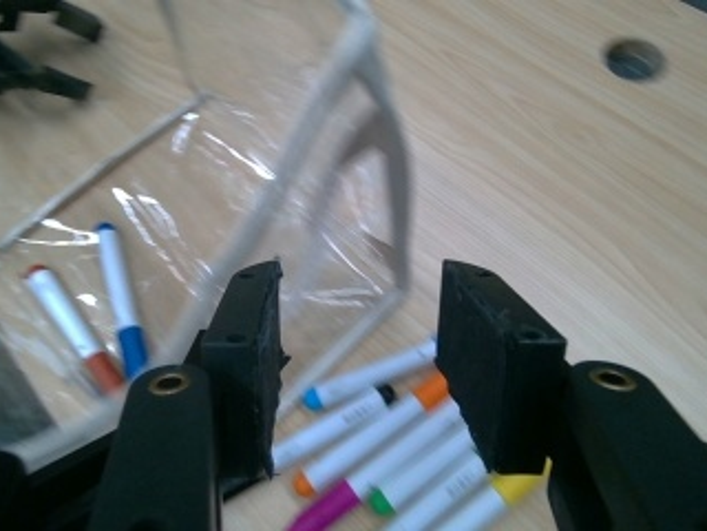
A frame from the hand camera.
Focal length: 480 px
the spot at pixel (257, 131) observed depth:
39.1 centimetres
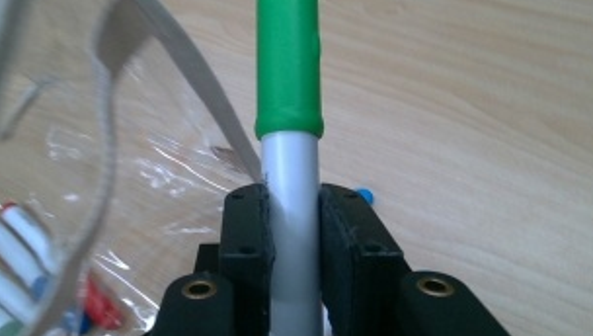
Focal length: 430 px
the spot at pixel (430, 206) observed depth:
28.8 centimetres
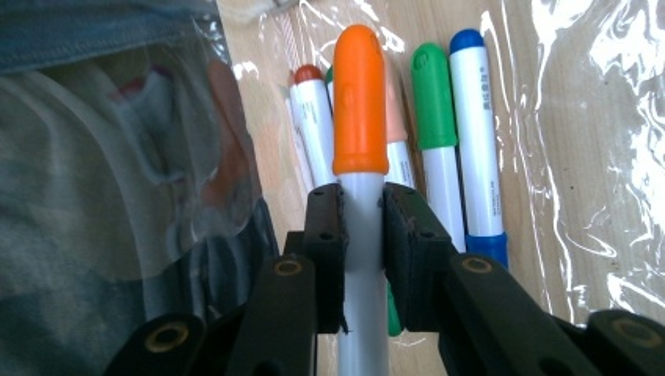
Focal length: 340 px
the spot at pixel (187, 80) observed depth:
25.3 centimetres
